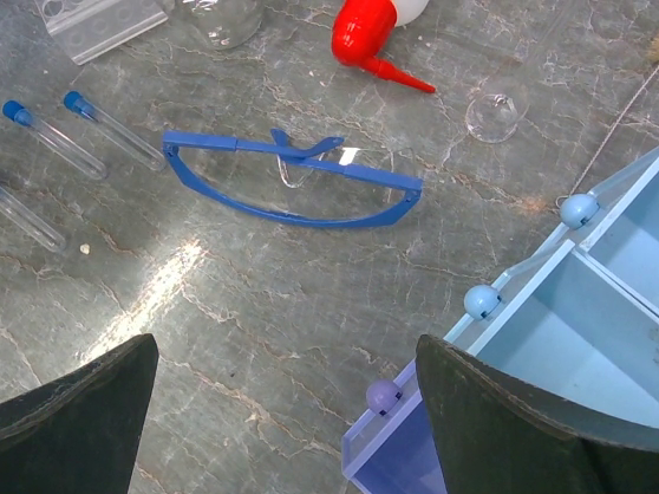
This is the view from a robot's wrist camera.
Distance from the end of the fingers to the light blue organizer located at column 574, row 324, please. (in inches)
approx 8.1 inches

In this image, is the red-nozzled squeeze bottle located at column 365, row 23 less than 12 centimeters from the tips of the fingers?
no

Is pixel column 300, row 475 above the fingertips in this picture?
no

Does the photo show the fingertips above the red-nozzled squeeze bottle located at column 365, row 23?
no

